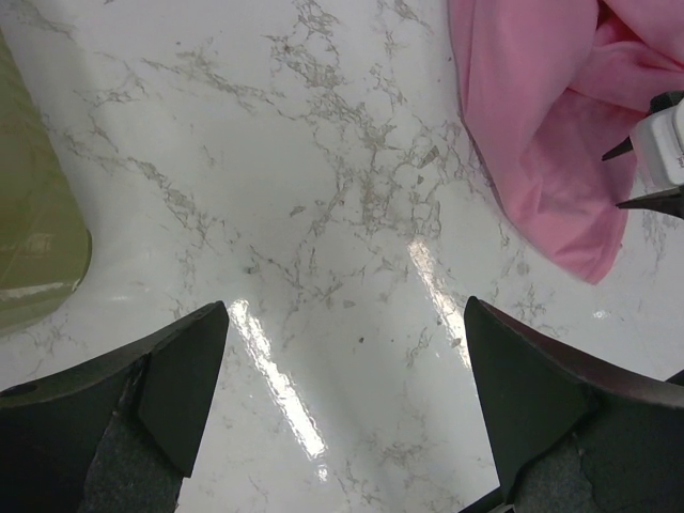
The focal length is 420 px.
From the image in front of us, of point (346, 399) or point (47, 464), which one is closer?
point (47, 464)

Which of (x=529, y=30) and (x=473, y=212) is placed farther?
(x=473, y=212)

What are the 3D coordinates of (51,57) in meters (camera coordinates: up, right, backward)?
(0.161, -0.238, -0.333)

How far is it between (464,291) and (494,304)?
0.03 meters

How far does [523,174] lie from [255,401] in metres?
0.29

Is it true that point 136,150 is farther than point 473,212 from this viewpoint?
No

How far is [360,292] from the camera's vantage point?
1.201 ft

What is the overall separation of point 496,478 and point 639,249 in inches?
10.17

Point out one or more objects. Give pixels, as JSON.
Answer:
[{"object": "pink t-shirt", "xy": [535, 128]}]

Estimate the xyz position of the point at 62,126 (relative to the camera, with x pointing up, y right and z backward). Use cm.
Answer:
(10.6, -23.0, -33.4)

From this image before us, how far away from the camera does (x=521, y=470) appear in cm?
10.2

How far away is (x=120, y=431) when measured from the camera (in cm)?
8.1

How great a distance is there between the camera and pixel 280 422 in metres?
0.36

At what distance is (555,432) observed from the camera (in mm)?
85

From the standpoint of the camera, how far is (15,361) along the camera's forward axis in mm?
328

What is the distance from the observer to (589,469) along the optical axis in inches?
2.87

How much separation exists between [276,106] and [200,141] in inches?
2.77

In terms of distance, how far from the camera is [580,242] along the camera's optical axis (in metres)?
0.38
